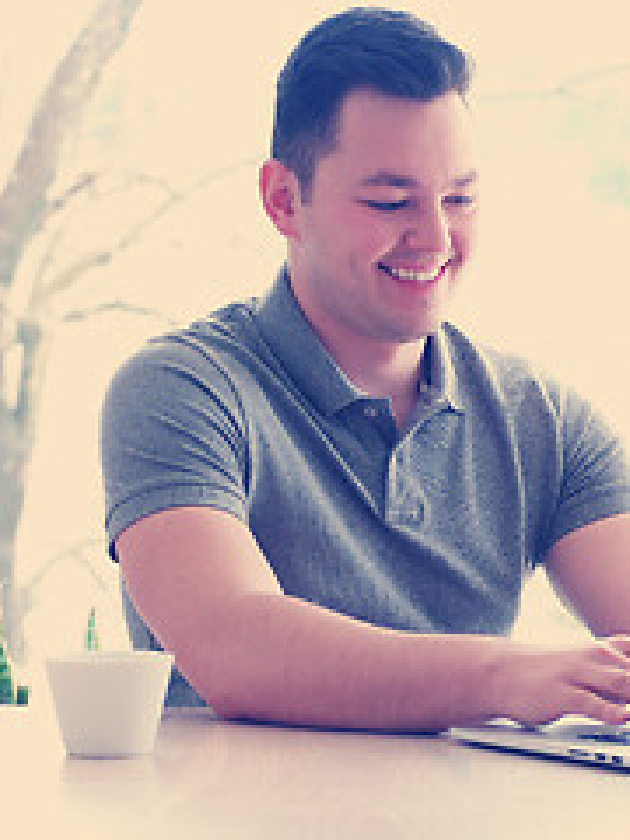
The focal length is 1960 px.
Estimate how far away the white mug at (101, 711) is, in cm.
151.0
